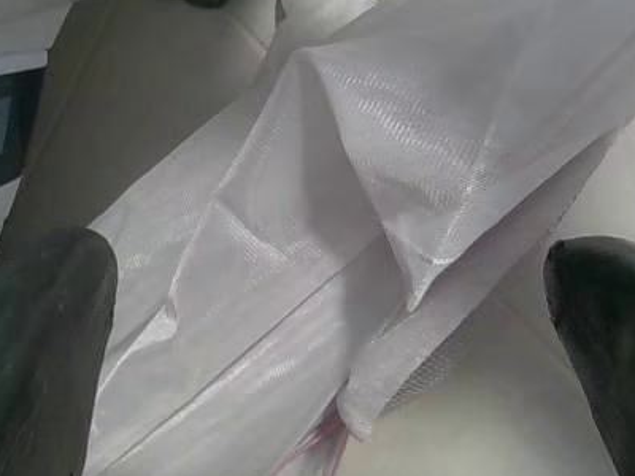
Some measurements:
Prompt: Compute the depth of point (421,92) in camera coordinates. Give it in inches. Answer in a sentence.
Response: Point (421,92) lies at roughly 10 inches from the camera.

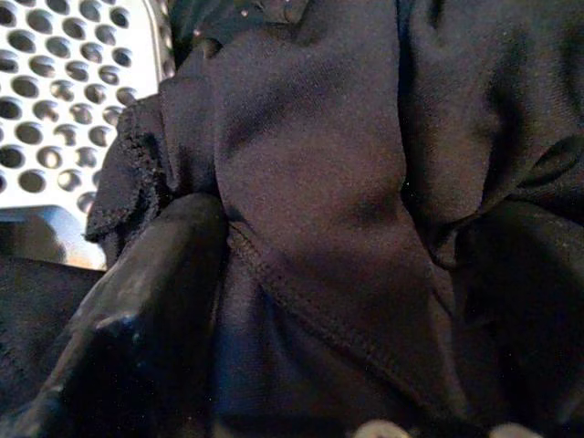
Prompt: Compute the depth of point (353,69) in camera coordinates. Give it in inches. Answer in a sentence.
Response: Point (353,69) lies at roughly 3 inches from the camera.

